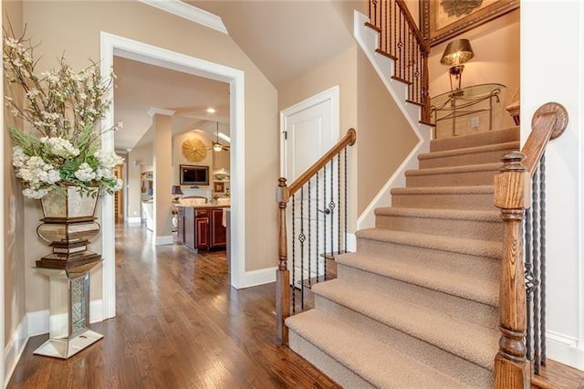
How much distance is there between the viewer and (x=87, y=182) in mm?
2102

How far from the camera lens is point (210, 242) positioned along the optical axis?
5570 millimetres

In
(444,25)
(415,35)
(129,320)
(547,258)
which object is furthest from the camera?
(444,25)

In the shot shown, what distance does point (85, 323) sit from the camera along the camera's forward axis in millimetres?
2311

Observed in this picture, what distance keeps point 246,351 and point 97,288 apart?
1520 millimetres

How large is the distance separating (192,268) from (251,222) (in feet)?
4.87

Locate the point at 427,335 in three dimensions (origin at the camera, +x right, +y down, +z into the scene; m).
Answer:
(0.69, 0.72, 1.49)

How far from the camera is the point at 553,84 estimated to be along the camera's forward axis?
4.80 feet

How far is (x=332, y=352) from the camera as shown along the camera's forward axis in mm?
1713

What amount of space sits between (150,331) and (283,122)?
2.58m

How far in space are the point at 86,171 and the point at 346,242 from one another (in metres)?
2.16

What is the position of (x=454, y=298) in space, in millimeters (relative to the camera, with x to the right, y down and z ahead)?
(907, 577, 1630)

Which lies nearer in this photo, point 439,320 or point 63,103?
point 439,320

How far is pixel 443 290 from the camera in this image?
1.64m

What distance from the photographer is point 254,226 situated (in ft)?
11.8

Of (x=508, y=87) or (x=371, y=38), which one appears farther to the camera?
(x=508, y=87)

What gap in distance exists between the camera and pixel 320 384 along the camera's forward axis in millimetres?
1717

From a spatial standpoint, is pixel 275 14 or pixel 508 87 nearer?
pixel 275 14

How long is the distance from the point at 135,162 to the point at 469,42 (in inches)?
453

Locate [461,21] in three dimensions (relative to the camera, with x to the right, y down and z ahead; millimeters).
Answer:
(2427, -2479, 4195)

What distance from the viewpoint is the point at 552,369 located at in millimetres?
1338

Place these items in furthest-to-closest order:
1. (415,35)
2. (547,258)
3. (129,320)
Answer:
(415,35)
(129,320)
(547,258)

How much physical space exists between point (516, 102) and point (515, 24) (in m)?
2.38
